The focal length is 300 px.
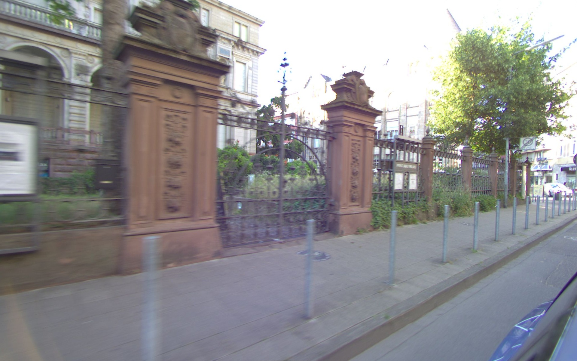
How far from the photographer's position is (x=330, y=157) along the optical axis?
6.66 metres

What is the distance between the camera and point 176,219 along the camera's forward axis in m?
4.32

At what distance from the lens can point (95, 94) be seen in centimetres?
366

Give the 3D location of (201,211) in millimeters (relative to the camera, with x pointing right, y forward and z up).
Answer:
(-1250, 4474, -491)

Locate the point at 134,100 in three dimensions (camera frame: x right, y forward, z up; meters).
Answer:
(-1.91, 3.80, 0.94)

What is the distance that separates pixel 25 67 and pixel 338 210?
18.1 ft

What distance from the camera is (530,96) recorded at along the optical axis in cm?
1309

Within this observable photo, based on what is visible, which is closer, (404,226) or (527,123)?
(404,226)

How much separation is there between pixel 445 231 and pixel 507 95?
866 cm

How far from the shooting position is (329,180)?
663 cm

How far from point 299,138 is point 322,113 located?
0.82 metres

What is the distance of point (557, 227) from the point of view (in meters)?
9.09

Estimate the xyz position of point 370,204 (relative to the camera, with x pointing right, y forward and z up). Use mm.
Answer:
(2094, 7244, -632)

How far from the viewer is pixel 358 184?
7003 mm

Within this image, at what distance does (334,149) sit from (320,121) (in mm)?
766

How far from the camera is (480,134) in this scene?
17.9 metres

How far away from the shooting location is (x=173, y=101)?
4224 millimetres

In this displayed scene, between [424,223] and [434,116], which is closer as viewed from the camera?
[424,223]

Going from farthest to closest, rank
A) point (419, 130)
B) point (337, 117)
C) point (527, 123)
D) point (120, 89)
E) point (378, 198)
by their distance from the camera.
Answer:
point (419, 130) > point (527, 123) > point (378, 198) > point (337, 117) > point (120, 89)

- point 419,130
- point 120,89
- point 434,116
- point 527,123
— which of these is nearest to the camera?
point 120,89

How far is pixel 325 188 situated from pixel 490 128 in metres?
14.2

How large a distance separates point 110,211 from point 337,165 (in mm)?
4408

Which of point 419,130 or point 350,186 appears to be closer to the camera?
point 350,186
